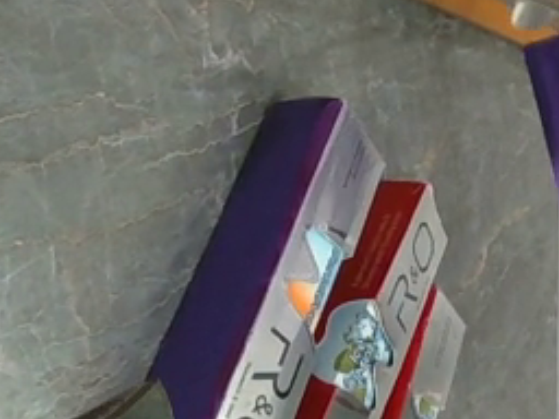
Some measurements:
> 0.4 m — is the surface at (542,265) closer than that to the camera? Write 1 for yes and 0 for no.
0
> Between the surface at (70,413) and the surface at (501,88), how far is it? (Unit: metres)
0.444
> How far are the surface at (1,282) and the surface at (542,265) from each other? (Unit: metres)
0.539
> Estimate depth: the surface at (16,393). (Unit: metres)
0.299
